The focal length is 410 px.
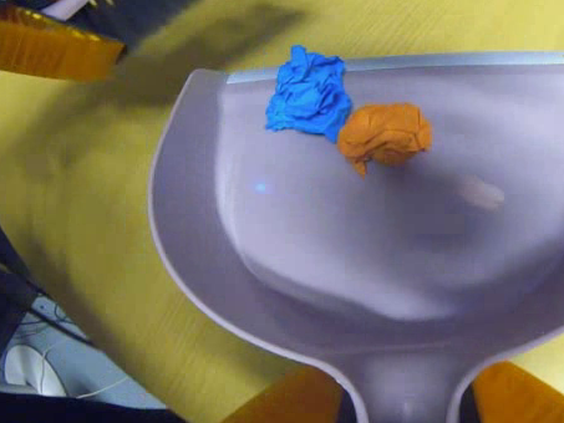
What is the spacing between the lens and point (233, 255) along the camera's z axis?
0.162 meters

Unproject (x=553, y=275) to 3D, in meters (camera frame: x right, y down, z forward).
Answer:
(0.096, 0.030, 0.119)

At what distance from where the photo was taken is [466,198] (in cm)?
14.1

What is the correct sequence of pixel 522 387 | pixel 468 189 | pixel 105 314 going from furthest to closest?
pixel 105 314 > pixel 468 189 > pixel 522 387

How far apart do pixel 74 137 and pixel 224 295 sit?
25.5 centimetres

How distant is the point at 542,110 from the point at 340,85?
0.089 m

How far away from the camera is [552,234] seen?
0.408 feet

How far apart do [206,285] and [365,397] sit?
2.57 inches

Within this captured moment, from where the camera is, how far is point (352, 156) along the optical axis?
15.7 cm

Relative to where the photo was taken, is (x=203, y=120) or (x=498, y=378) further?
(x=203, y=120)

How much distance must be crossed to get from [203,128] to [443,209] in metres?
0.115

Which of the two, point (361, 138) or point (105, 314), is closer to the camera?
point (361, 138)

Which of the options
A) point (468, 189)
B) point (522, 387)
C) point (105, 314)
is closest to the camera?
point (522, 387)

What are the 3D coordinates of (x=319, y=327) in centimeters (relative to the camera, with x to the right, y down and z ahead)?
(1.1, 4.7, 13.8)

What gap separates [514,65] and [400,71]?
0.053 meters

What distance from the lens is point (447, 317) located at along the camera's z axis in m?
0.131

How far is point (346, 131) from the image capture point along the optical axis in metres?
0.158

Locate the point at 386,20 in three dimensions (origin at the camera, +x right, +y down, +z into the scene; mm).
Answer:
(64, -148, 237)

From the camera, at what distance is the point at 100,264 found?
24.4 centimetres

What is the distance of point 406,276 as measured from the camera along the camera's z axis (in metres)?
0.142

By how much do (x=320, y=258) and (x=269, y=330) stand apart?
41 millimetres

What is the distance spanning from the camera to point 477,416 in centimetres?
8.1
